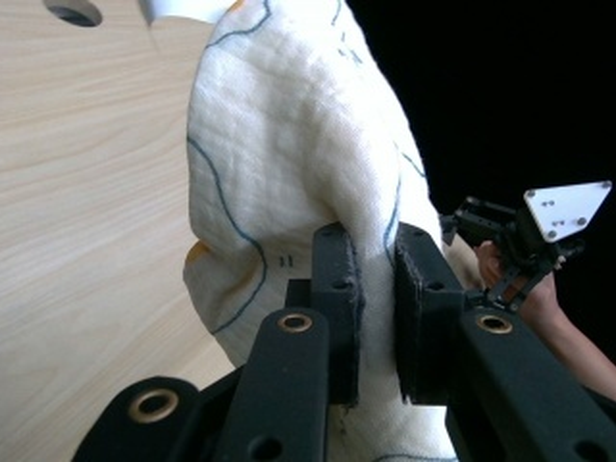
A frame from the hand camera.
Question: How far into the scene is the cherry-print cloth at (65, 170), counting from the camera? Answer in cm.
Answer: Not visible

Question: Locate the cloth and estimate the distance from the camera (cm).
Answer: (291, 145), 11.2 centimetres

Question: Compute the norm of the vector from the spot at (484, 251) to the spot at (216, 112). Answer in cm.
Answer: 40.9

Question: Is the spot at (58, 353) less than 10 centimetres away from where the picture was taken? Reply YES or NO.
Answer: NO

